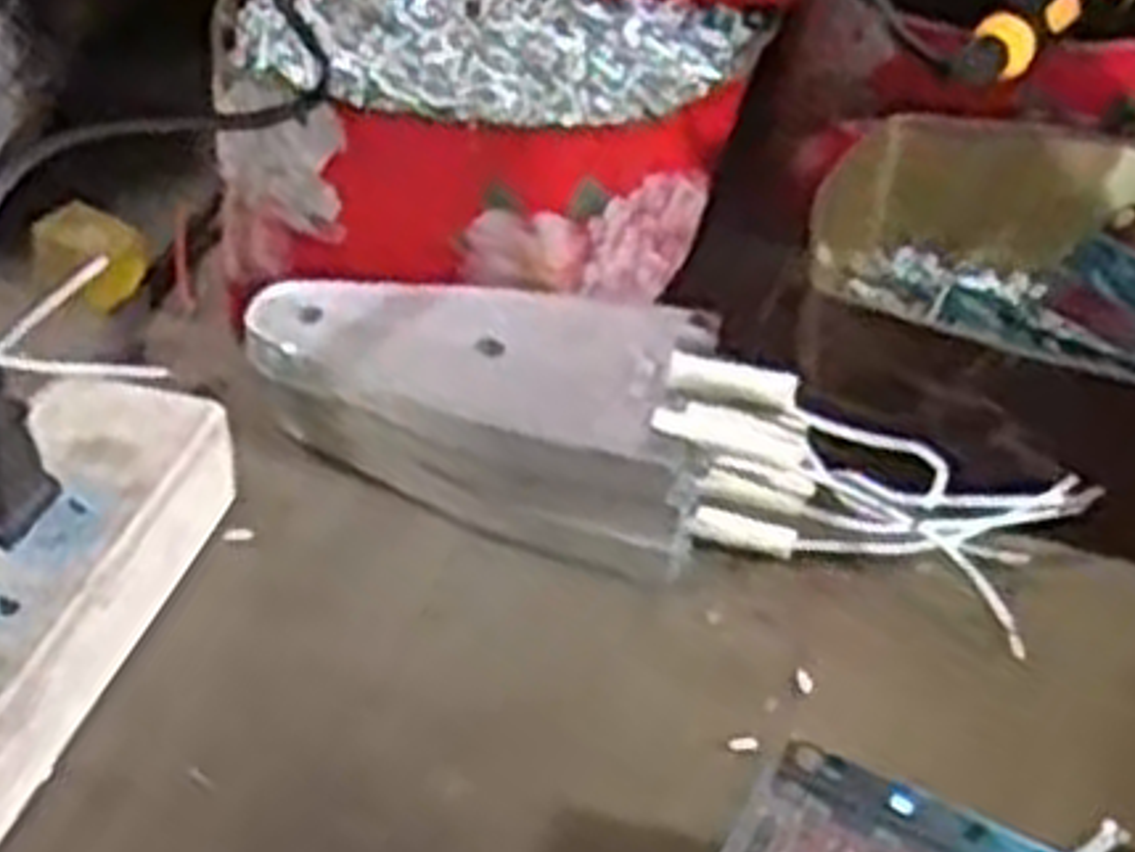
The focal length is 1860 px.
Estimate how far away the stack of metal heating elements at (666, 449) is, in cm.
51.1
